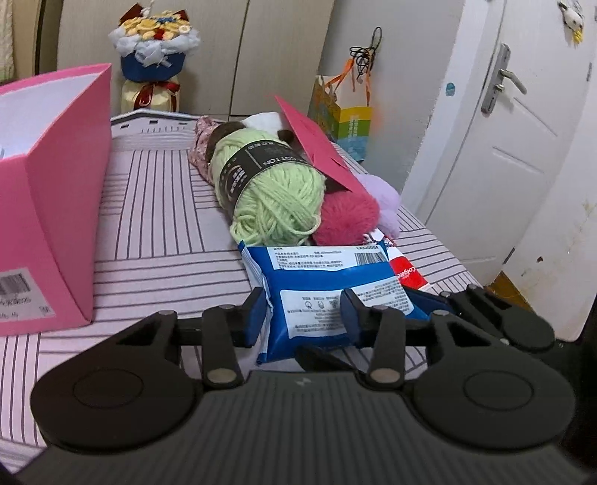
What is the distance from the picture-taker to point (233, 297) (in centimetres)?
17.7

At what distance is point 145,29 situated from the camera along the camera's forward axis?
49.5 centimetres

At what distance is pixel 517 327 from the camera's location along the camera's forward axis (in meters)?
0.13

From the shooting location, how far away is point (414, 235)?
300mm

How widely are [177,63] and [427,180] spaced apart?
0.77 m

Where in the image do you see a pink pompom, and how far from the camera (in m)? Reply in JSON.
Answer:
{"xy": [347, 220], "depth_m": 0.224}

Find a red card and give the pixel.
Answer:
(313, 146)

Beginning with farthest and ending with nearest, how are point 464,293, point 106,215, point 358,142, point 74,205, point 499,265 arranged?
point 499,265
point 358,142
point 106,215
point 464,293
point 74,205

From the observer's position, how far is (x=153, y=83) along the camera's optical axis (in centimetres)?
64.4

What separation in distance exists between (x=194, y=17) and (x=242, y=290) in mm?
989

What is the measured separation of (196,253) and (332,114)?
677mm

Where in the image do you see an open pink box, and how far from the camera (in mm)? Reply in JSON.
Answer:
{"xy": [63, 194], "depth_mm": 104}

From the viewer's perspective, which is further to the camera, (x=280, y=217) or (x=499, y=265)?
(x=499, y=265)

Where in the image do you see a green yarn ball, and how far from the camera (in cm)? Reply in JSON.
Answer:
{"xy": [276, 198], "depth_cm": 18.5}

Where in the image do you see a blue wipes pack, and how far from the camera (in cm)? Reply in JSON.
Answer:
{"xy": [328, 276], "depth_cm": 17.4}

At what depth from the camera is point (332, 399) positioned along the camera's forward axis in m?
0.05

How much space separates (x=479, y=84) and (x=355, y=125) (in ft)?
1.25

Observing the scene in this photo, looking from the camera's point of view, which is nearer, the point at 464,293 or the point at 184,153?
the point at 464,293

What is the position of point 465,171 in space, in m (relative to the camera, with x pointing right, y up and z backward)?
(0.487, 0.174, -0.715)

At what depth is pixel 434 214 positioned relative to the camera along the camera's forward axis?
0.79 m

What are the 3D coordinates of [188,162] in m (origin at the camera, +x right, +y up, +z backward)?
(-0.134, 0.081, -0.305)

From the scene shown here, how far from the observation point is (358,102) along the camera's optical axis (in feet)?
2.40
